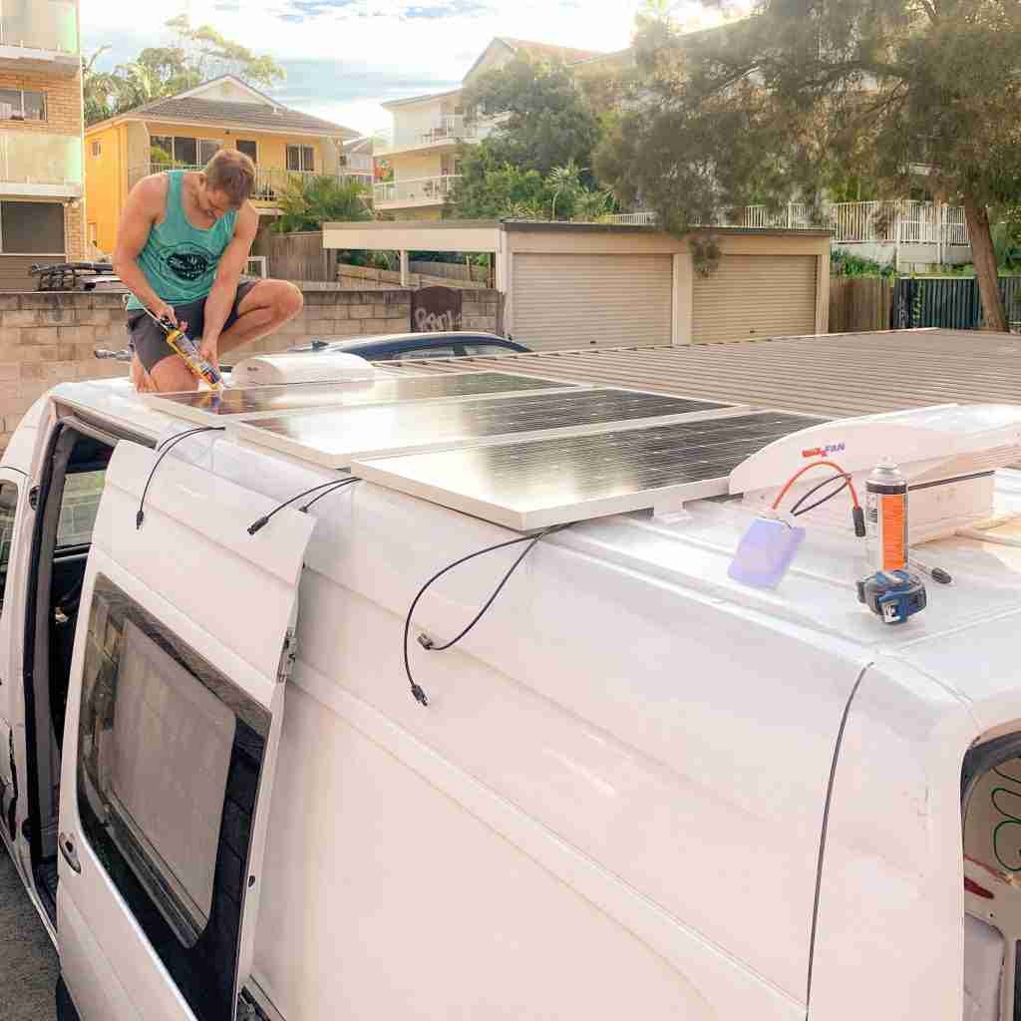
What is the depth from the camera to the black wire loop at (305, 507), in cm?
198.0
